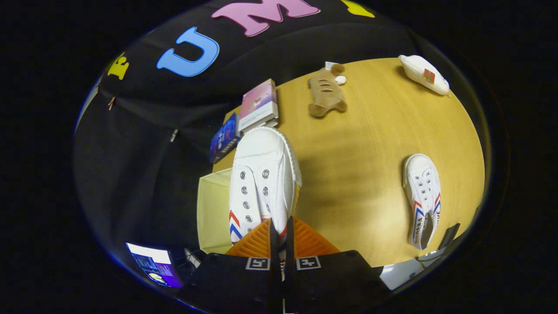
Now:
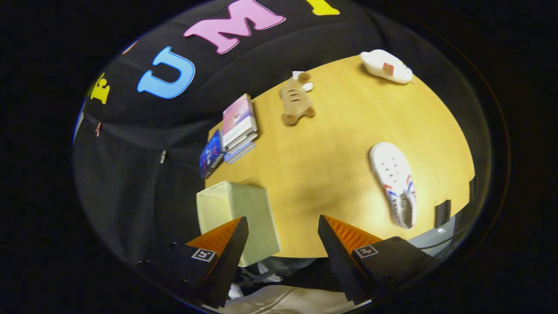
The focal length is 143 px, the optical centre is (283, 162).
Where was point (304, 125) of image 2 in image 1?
[332, 119]
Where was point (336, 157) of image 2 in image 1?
[364, 160]
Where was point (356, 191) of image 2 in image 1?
[380, 201]
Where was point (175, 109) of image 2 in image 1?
[193, 88]
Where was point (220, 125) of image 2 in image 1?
[238, 109]
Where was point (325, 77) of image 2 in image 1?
[359, 73]
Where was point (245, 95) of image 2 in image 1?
[270, 80]
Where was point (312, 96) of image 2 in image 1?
[345, 90]
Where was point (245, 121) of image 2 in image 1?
[266, 107]
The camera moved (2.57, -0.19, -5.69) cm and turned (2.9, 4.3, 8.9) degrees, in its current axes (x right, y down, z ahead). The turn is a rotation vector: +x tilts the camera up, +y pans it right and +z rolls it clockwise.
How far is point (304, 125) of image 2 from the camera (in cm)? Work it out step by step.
Same point in image 1: (332, 119)
Lens distortion: too large to triangulate
Depth ≈ 47.4 cm
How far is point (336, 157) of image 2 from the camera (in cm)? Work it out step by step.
Same point in image 1: (364, 160)
Lens distortion: too large to triangulate
Depth ≈ 38.5 cm
